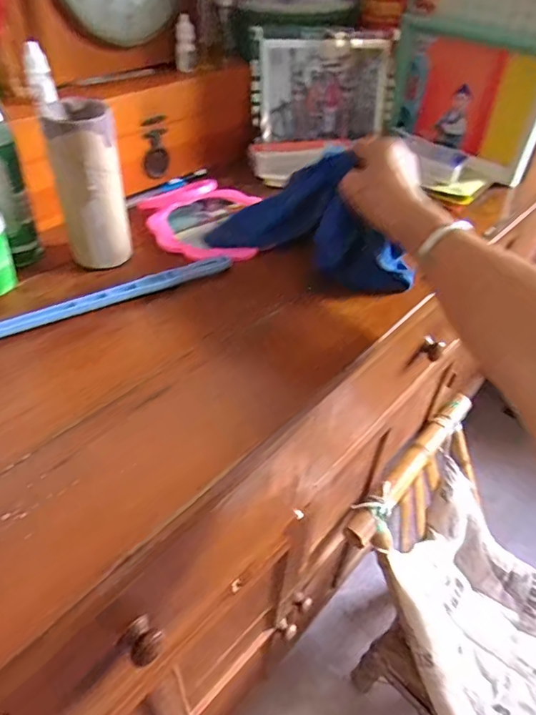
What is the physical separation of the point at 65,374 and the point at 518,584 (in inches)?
41.63

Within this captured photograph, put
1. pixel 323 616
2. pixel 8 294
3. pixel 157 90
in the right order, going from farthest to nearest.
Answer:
pixel 323 616
pixel 157 90
pixel 8 294

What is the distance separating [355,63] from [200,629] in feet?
2.322

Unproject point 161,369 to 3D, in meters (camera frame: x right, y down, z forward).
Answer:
(-0.089, 0.010, 0.419)

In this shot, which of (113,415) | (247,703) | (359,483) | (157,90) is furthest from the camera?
(247,703)

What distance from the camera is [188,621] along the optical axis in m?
0.486

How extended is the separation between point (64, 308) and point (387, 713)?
1174mm

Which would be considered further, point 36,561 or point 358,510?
point 358,510

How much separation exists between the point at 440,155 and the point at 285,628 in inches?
30.47

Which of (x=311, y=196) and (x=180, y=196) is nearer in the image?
(x=311, y=196)

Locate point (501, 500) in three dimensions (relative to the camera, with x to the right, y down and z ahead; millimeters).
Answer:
(736, 449, 1572)

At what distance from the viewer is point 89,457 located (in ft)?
1.169

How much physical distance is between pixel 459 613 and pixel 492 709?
164 millimetres

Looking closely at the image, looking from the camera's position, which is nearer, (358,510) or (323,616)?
(358,510)

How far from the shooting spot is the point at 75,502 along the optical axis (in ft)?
1.099

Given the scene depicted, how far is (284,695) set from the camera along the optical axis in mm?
1155

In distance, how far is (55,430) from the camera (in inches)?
14.52

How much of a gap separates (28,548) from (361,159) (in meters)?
0.425

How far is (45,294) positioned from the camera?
47.9cm

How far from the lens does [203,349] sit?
437mm

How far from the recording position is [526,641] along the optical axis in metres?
1.002

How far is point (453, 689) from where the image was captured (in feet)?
2.863

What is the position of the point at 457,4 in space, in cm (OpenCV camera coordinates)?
(25.2, -46.8, 66.1)
